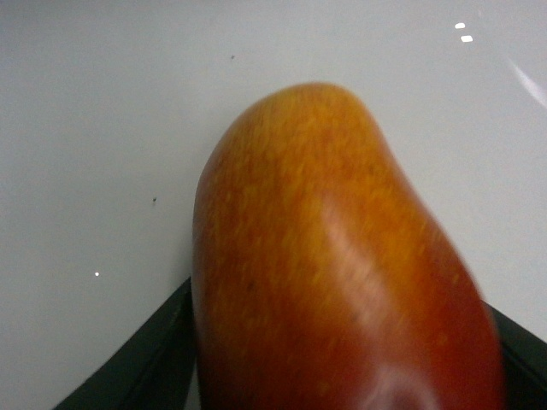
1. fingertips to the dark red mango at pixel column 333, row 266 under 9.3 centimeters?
yes
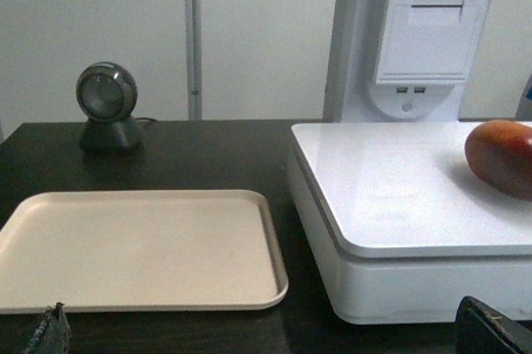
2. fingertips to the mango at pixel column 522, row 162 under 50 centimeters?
yes
